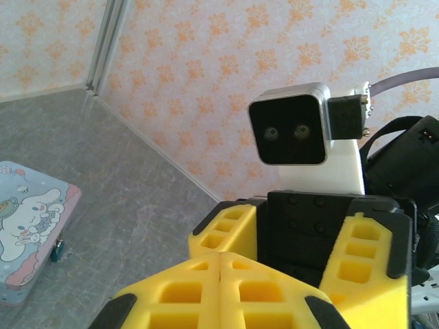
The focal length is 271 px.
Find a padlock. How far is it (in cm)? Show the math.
Position in the image: (58, 248)
Endpoints: (53, 262), (63, 239)
Size in pixels = sqrt((63 - 53)^2 + (262 - 239)^2) = 25 px
True size ≈ 4.1 cm
Depth = focal length * true size / size in pixels = 271 * 4.1 / 25 = 44.4 cm
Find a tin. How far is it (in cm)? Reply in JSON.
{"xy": [27, 226], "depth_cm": 37.1}
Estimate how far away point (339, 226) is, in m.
0.148
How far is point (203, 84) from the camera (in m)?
0.705
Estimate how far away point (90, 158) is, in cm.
60.9
